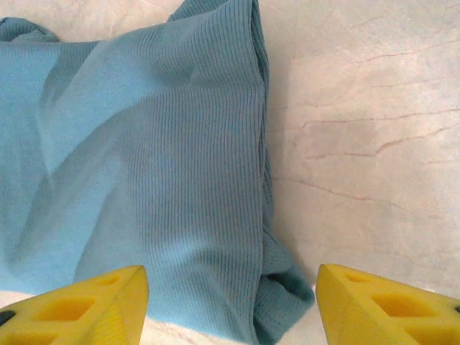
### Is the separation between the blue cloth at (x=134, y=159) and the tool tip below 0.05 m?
No.

